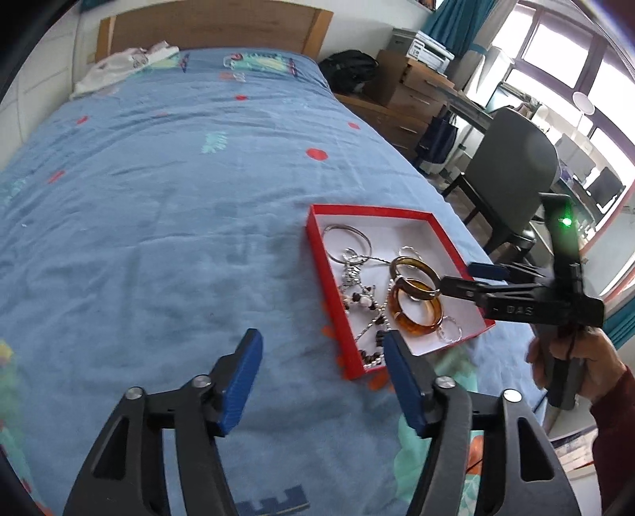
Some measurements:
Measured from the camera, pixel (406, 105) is 134.5 centimeters away.
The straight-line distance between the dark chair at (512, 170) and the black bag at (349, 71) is 111.8 centimeters.
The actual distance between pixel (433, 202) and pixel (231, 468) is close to 55.1 centimeters.
